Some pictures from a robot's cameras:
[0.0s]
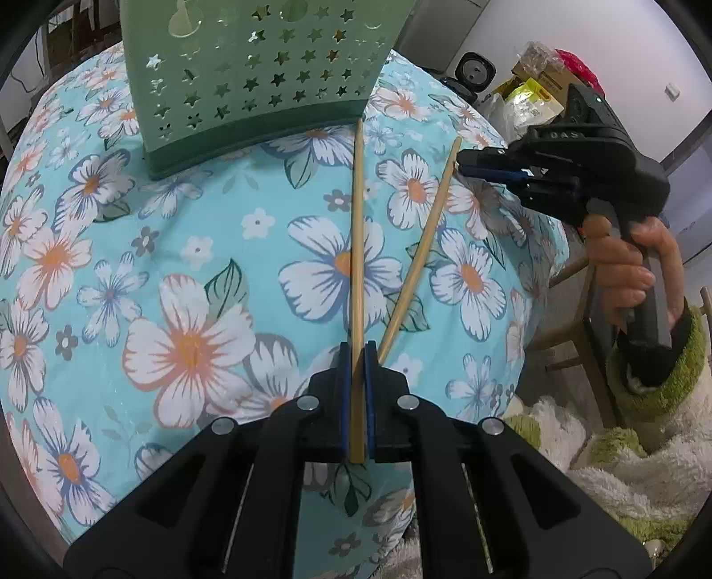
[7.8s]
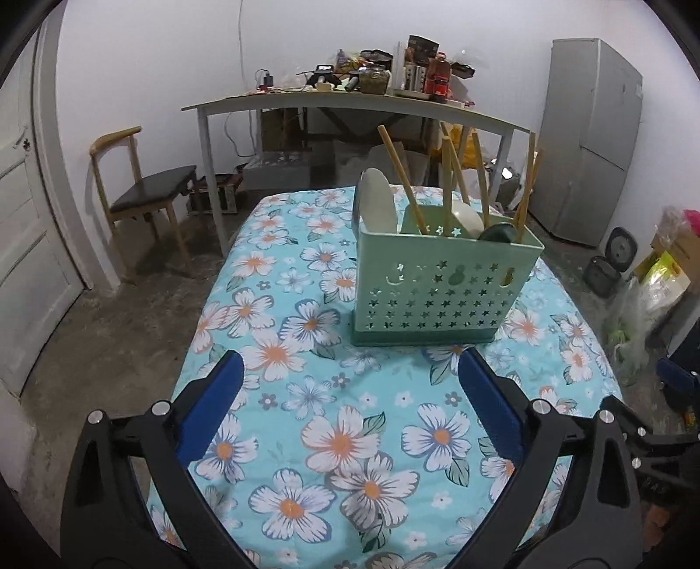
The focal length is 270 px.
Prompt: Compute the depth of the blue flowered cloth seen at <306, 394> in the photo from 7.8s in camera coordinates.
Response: approximately 24 centimetres

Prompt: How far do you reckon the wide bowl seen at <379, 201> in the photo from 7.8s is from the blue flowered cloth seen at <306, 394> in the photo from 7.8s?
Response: approximately 19 centimetres

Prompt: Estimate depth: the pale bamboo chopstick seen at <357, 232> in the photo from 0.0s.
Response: approximately 15 centimetres

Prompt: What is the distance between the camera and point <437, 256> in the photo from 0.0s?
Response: approximately 16 centimetres

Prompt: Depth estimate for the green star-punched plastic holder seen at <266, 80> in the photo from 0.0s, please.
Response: approximately 13 centimetres

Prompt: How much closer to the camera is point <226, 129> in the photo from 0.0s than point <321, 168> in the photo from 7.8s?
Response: 107 centimetres

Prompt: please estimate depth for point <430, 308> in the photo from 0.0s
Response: approximately 15 centimetres

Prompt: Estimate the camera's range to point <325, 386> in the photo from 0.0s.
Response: approximately 9 centimetres

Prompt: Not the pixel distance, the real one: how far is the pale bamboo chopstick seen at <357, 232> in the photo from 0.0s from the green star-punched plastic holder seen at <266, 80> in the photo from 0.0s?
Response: approximately 11 centimetres

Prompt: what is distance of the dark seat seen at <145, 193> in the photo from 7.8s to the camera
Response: approximately 83 centimetres

